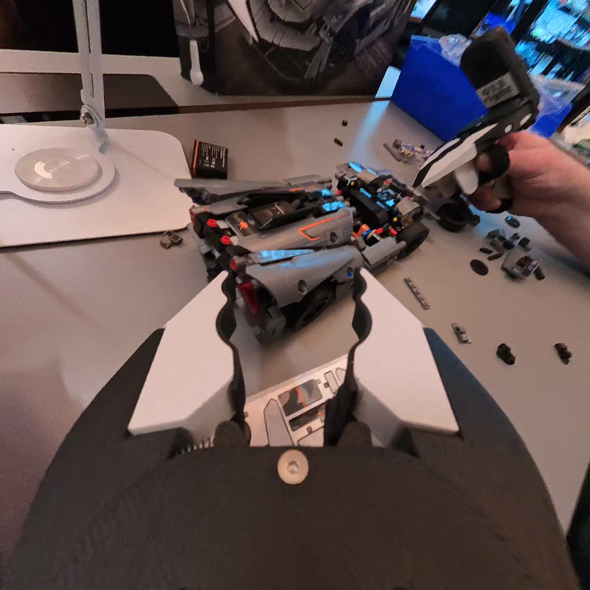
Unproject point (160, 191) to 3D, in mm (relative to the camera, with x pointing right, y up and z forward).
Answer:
(-139, 107, 257)

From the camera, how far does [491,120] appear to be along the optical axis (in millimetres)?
297

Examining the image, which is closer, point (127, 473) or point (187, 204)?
point (127, 473)

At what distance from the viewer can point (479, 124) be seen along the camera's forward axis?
1.013ft

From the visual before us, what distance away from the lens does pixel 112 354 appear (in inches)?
6.76

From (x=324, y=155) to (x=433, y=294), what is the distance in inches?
10.23

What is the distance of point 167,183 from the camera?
0.265 m

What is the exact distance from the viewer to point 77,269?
0.197 m

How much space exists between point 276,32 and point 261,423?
1.717ft

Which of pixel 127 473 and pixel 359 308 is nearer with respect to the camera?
pixel 127 473

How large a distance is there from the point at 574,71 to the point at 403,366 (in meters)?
7.315

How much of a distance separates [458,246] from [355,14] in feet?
1.383

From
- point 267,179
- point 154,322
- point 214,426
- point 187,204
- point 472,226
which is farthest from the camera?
point 472,226

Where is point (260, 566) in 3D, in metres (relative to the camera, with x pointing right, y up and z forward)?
(-0.005, -0.042, 0.038)

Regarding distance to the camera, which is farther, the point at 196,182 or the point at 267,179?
the point at 267,179

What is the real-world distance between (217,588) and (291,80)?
0.585 m

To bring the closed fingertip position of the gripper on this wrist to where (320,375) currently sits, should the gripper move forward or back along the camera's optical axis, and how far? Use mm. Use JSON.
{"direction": "forward", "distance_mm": 47}

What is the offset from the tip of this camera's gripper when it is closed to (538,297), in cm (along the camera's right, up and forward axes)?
(31.2, -1.9, 16.6)

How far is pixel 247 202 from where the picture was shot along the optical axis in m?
0.168

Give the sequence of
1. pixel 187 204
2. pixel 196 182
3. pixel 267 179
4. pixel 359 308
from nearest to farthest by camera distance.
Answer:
1. pixel 359 308
2. pixel 196 182
3. pixel 187 204
4. pixel 267 179

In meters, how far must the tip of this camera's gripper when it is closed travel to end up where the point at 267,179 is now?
0.213

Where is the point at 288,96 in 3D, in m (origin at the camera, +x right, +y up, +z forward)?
(-0.013, 0.368, 0.458)

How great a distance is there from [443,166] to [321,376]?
0.912ft

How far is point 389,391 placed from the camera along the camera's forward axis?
68mm

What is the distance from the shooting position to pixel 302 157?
1.184 feet

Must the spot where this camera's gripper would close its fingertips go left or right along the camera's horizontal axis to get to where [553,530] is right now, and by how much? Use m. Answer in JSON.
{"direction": "right", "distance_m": 0.046}

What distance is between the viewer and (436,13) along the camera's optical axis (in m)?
1.637
